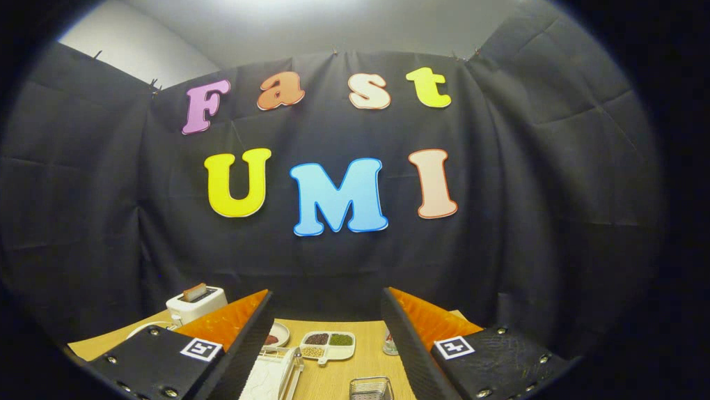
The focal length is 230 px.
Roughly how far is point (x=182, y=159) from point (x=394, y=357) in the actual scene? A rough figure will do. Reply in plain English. Straight line: 1128 mm.
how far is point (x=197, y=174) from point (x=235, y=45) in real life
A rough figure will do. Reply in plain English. They're about 1850 mm apart.
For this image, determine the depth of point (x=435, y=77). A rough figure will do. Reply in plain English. About 897 mm.
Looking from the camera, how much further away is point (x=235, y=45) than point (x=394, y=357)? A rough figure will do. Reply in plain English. Around 1035 mm deeper.
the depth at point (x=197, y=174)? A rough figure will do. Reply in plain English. The camera is 765 mm from point (x=197, y=174).
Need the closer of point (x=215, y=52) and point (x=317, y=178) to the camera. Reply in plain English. point (x=317, y=178)
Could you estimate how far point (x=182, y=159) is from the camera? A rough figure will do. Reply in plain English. 757 mm.
